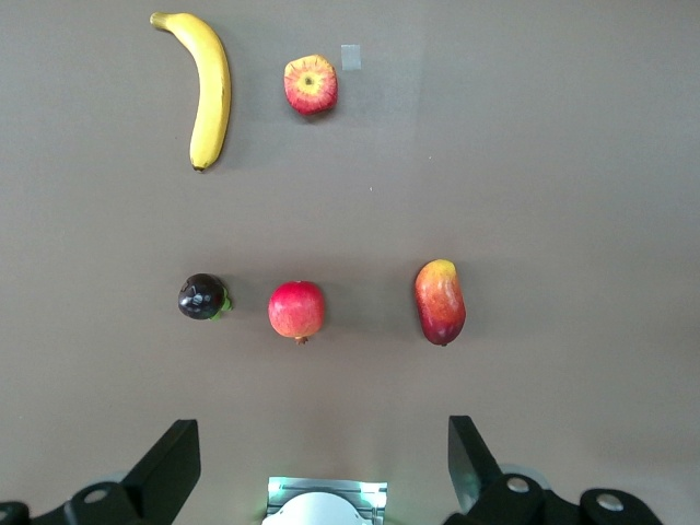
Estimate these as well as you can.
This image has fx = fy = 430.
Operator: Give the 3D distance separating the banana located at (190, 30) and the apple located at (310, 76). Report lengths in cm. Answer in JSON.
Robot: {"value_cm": 15.7}
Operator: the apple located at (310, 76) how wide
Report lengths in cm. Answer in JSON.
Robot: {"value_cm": 6.0}
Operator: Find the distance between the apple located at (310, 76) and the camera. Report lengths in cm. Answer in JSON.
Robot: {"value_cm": 49.0}
